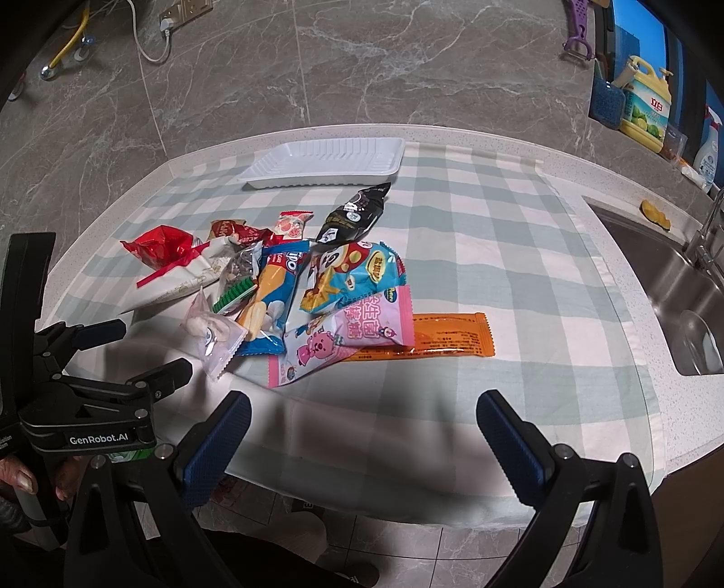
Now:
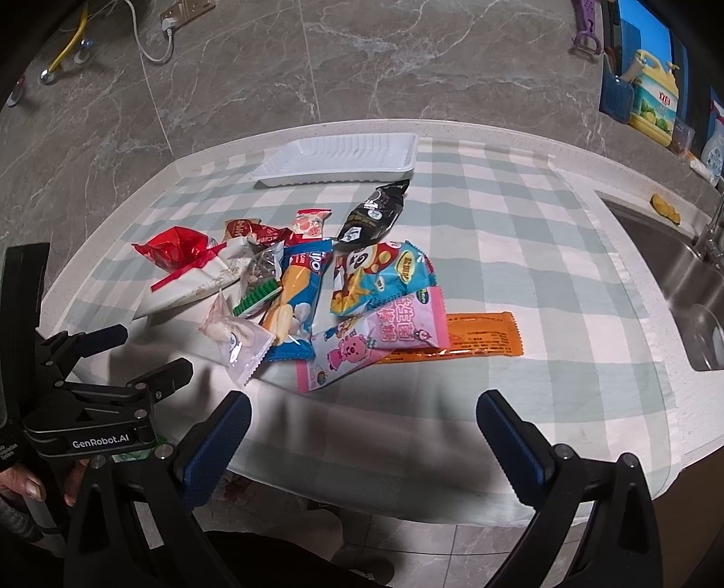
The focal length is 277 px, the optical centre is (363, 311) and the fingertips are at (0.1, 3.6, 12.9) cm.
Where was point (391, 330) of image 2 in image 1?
[357, 327]
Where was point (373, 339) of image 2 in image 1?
[340, 336]
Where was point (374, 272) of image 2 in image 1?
[345, 271]
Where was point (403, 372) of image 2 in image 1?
[371, 369]
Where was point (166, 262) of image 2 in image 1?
[151, 259]
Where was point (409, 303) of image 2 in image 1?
[376, 301]
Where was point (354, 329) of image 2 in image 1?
[322, 326]
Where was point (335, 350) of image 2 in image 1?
[303, 346]
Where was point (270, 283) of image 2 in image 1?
[246, 281]
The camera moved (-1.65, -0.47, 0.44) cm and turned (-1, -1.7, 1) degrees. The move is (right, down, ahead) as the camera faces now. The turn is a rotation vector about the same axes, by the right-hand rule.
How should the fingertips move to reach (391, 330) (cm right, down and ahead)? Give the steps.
In image 1: (357, 327)
Lens distortion: small
Without the rotation = (357, 327) rotated by (1, 1.7, -1) degrees = (365, 322)
Disparity in x = 365 − 391 = -26 px
Pixels from centre = 365 − 363 = 2 px
Depth = (focal length × move right − pixels from centre × move ahead) ÷ disparity = (277 × (-1.65) − 2 × 0.44) ÷ (-26) = (-457.05 − 0.88) ÷ (-26) = -457.93 ÷ (-26) = 17.6 cm
Right of the camera = (x − centre x) × depth ÷ focal length = (391 − 363) × 17.6 ÷ 277 = 1.8 cm
Down from the camera = (y − centre y) × depth ÷ focal length = (330 − 311) × 17.6 ÷ 277 = 1.2 cm
Offset = (right, down, depth) − fingertips = (1.8, 1.2, 17.6) − (0.1, 3.6, 12.9) = (1.7, -2.4, 4.7) cm
Between the fingers? no
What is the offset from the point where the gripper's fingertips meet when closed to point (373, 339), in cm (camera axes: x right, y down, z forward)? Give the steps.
In image 1: (340, 336)
Lens distortion: small
Without the rotation = (340, 336) rotated by (1, 1.7, -1) degrees = (349, 331)
Disparity in x = 349 − 373 = -24 px
Pixels from centre = 349 − 363 = -14 px
Depth = (focal length × move right − pixels from centre × move ahead) ÷ disparity = (277 × (-1.65) − (-14) × 0.44) ÷ (-24) = (-457.05 − (-6.16)) ÷ (-24) = -450.89 ÷ (-24) = 18.8 cm
Right of the camera = (x − centre x) × depth ÷ focal length = (373 − 363) × 18.8 ÷ 277 = 0.7 cm
Down from the camera = (y − centre y) × depth ÷ focal length = (339 − 311) × 18.8 ÷ 277 = 1.9 cm
Offset = (right, down, depth) − fingertips = (0.7, 1.9, 18.8) − (0.1, 3.6, 12.9) = (0.6, -1.7, 5.9) cm
Between the fingers? no
